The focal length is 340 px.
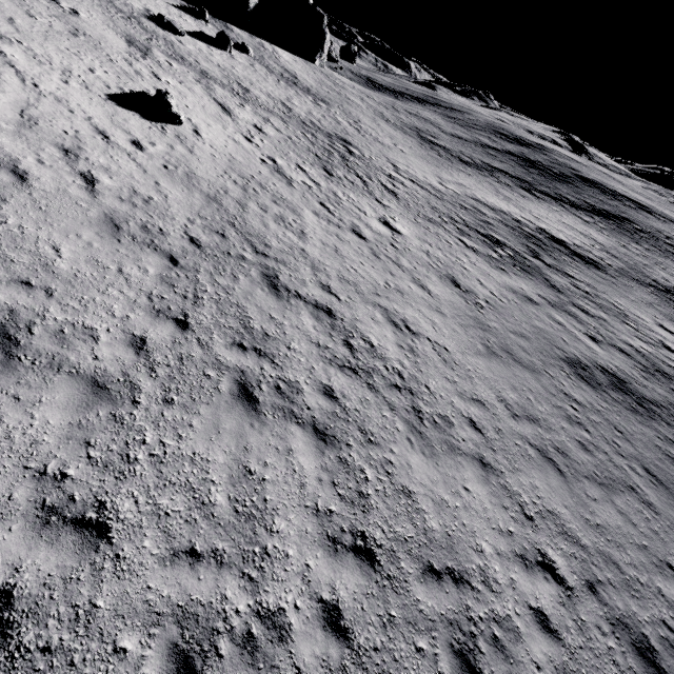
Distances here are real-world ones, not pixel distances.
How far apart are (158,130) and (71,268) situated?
9.28m

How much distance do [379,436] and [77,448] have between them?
18.2 ft

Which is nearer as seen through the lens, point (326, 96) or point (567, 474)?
point (567, 474)

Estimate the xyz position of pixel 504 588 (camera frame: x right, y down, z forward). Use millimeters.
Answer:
(3142, 4699, 6305)

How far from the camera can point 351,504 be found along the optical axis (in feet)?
20.6

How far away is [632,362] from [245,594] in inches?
742

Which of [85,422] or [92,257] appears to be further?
[92,257]

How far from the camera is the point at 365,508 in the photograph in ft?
20.8

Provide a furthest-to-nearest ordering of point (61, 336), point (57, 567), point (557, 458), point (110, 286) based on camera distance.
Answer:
point (557, 458), point (110, 286), point (61, 336), point (57, 567)

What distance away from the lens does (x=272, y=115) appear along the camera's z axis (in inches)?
900

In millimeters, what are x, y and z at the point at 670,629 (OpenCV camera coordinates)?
(6869, 6023, 6945)

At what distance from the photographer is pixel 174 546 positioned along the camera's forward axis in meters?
4.80

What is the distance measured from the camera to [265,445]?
6.39 metres

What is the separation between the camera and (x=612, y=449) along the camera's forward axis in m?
10.6

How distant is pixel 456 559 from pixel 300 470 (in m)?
3.37

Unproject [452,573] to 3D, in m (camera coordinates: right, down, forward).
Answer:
(2.10, 4.30, 6.12)

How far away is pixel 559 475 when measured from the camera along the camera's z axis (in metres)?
8.98

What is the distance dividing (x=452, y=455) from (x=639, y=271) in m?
31.6

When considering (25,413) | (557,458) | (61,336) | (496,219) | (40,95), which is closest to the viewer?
(25,413)

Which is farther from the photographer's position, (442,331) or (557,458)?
(442,331)

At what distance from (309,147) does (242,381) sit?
19.2m

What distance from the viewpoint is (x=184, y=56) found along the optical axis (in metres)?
22.6

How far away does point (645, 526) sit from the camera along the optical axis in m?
8.76
